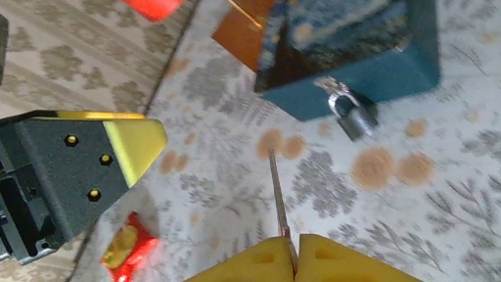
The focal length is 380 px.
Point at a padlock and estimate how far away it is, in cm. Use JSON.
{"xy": [358, 121], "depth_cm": 36.2}
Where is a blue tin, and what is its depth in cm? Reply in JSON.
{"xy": [360, 27], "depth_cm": 33.7}
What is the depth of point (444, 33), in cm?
36.8
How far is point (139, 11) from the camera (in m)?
0.380
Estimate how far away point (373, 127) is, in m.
0.361
